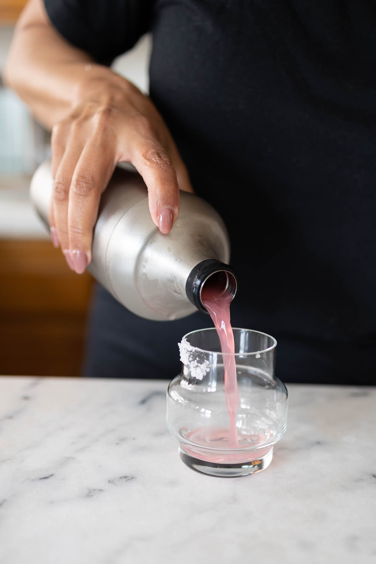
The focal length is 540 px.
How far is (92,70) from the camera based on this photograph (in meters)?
0.80

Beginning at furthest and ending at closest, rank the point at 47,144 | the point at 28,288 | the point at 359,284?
1. the point at 47,144
2. the point at 28,288
3. the point at 359,284

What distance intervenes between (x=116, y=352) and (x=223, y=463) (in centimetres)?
41

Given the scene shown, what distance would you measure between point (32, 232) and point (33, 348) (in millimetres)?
459

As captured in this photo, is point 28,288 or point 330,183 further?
point 28,288

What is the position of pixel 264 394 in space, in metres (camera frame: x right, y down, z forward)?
(0.08, 0.12, 0.60)

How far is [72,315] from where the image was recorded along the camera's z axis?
2.13 meters

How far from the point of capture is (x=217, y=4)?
75 cm

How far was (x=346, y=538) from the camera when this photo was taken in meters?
0.45

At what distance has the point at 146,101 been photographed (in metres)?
0.76

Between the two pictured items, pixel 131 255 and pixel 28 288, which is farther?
pixel 28 288

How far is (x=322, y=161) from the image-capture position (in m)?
0.77

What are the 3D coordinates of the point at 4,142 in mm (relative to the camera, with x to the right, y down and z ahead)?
(-885, -676, 2633)

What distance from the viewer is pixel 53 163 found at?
70cm

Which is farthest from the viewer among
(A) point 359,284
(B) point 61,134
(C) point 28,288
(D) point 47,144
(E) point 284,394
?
(D) point 47,144

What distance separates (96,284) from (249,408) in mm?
604

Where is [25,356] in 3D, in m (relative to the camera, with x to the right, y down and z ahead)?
(-0.64, 0.29, 2.15)

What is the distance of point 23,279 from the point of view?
2.08 meters

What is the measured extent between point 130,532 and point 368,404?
0.40 meters

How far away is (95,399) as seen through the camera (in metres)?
0.71

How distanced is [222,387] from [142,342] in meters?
0.33

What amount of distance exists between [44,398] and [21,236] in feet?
4.76

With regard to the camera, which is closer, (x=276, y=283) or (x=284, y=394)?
(x=284, y=394)
